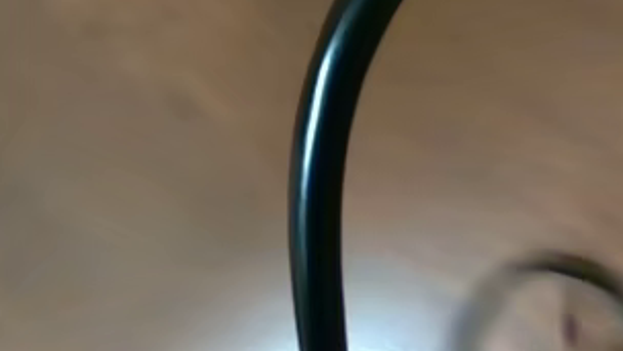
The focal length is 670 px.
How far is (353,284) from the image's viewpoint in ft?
0.988

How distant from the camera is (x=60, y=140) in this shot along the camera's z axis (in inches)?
15.02

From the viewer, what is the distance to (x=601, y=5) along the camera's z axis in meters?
0.265

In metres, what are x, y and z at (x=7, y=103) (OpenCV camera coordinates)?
(-0.182, -0.043, 0.402)

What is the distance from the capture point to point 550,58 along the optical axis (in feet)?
0.892

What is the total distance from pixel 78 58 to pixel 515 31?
0.237 meters

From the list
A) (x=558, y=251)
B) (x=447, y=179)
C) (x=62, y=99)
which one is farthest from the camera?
(x=62, y=99)

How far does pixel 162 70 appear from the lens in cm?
35.3

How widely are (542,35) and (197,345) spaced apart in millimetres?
217

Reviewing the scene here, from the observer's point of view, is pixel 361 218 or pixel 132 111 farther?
pixel 132 111

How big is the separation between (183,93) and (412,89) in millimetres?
122

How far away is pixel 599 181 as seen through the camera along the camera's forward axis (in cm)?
26.1

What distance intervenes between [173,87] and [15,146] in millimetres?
118

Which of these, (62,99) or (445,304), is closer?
(445,304)

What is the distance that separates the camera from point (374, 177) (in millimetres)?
300

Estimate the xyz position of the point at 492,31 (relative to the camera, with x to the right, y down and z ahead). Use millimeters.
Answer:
(76, -60, 282)

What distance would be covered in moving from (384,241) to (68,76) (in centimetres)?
20.8

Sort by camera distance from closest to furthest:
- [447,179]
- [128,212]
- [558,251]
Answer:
1. [558,251]
2. [447,179]
3. [128,212]

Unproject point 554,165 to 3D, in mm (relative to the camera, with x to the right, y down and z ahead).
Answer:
(98, -4, 268)

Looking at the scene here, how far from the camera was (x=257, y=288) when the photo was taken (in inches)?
12.68

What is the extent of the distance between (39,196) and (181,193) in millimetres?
100

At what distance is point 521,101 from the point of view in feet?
0.903

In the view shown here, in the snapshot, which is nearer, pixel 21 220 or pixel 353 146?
pixel 353 146
